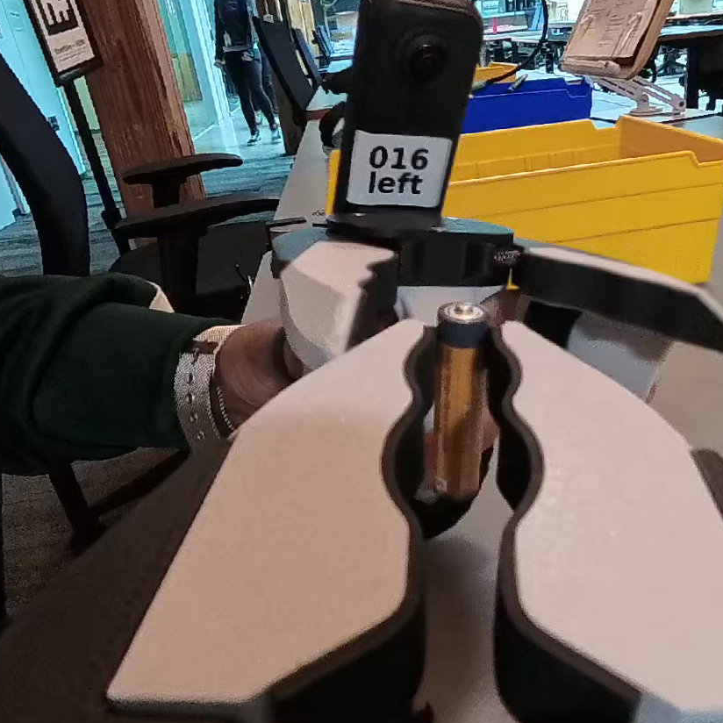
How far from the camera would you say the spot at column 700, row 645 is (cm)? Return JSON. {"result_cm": 7}
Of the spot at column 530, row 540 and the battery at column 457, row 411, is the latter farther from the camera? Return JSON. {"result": true}
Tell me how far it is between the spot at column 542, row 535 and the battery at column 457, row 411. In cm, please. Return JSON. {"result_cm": 6}
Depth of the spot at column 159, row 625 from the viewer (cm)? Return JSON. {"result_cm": 7}
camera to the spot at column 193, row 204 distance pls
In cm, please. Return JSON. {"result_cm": 110}
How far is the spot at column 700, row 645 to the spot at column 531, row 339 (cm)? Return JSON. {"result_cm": 6}
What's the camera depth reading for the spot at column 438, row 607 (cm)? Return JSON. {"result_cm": 26}
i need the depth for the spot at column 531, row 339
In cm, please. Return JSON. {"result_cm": 12}
